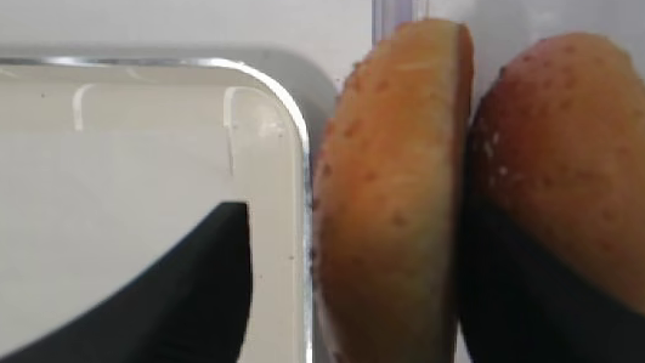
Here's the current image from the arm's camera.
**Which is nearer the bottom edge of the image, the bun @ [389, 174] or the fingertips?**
The fingertips

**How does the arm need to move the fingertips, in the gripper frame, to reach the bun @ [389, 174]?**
Right: 0.006 m, then up: 0.023 m, then back: 0.015 m

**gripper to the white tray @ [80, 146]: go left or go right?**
Left

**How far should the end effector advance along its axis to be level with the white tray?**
0.098 m

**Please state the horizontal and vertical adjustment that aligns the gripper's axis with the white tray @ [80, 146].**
Left: 0.101 m, then down: 0.023 m

